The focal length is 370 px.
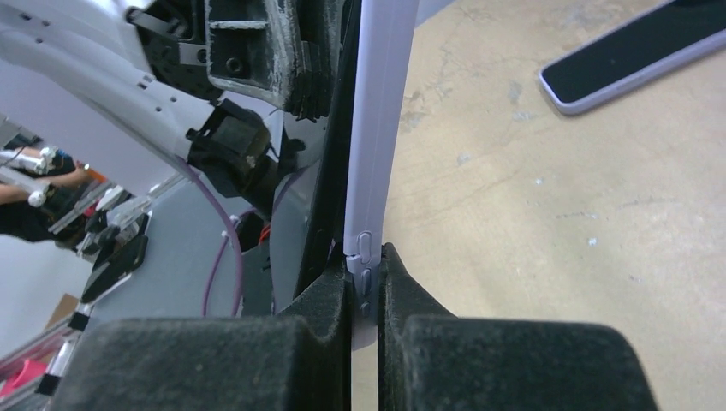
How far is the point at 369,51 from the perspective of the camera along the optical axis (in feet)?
0.26

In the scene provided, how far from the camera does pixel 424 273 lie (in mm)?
321

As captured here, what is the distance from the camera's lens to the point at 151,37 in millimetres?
259

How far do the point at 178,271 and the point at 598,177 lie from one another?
1.841 ft

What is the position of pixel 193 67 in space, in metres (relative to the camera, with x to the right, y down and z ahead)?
(-0.129, -0.105, 0.268)

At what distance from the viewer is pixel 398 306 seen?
8.3cm

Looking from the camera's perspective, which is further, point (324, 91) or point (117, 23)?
point (117, 23)

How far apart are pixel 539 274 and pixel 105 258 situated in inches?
33.03

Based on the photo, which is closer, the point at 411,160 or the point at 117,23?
the point at 117,23

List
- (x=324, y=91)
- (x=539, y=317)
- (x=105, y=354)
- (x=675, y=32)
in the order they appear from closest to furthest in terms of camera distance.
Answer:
(x=105, y=354) < (x=324, y=91) < (x=539, y=317) < (x=675, y=32)

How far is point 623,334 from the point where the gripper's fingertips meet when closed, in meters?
0.17

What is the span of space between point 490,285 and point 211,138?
30.5cm

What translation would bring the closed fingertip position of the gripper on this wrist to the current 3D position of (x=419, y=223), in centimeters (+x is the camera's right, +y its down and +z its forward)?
(4.9, -0.4, 20.8)

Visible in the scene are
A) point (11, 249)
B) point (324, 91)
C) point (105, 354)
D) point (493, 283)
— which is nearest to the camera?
point (105, 354)

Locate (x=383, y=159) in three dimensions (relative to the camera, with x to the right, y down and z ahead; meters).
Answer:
(0.004, -0.013, 0.096)

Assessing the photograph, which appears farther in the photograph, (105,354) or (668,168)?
(668,168)

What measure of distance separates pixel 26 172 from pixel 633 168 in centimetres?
179.6

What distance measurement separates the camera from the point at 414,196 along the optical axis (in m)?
0.38

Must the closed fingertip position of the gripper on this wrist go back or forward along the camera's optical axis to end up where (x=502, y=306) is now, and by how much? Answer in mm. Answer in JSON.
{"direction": "forward", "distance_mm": 117}

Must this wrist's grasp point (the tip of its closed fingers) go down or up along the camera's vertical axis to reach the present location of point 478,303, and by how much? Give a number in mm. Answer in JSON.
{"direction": "down", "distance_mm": 54}

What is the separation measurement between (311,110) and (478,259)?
0.758ft

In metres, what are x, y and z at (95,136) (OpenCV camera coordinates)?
(-0.624, -0.171, 0.836)

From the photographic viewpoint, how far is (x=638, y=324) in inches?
8.49

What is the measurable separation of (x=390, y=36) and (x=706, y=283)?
24.1 cm

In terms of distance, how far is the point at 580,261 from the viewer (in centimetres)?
25.4

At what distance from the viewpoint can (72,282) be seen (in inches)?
102.69

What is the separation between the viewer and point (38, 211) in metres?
1.43
